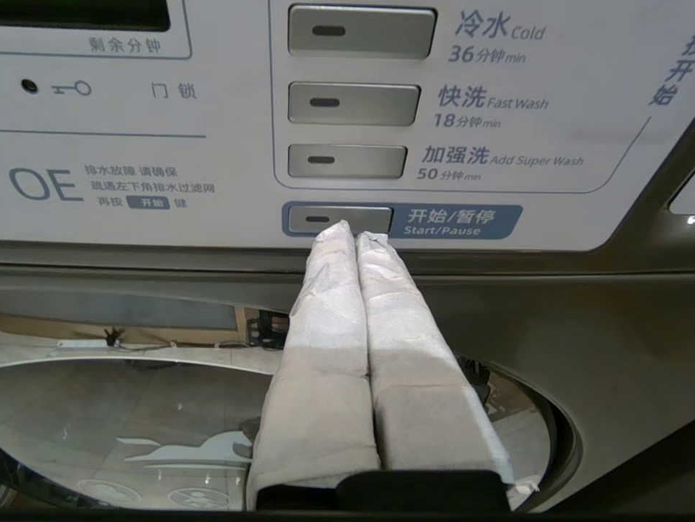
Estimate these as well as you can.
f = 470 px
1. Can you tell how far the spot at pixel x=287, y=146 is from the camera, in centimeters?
Its depth is about 11.5 centimeters.
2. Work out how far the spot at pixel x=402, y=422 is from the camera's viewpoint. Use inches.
Somewhere near 3.0 inches.
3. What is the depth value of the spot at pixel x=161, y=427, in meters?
Roughly 0.307 meters from the viewpoint.
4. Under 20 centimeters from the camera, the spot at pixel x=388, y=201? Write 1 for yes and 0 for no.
1
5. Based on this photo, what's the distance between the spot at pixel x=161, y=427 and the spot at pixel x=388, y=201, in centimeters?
Looks like 25.7 centimeters.
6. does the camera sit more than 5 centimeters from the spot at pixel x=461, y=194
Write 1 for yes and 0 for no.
1
